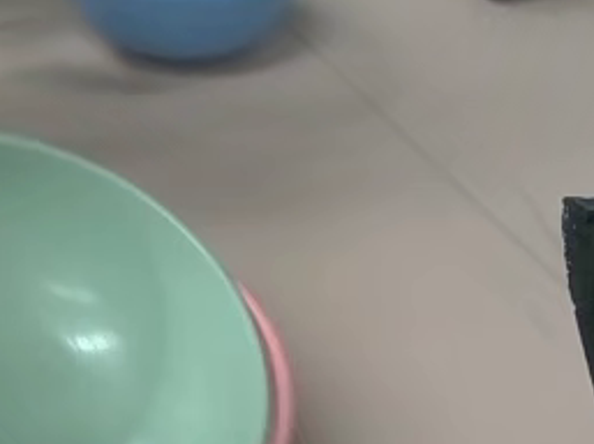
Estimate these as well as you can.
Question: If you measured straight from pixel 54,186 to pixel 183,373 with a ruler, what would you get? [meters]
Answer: Somewhere around 0.065m.

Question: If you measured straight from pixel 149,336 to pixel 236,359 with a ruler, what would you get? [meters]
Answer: Somewhere around 0.035m.

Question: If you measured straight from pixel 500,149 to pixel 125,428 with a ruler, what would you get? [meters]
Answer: Somewhere around 0.243m.

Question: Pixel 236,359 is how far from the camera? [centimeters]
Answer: Maybe 25.2cm.

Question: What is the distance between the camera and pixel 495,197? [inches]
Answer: Looks like 16.1in.

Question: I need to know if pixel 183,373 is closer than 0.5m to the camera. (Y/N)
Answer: Y.

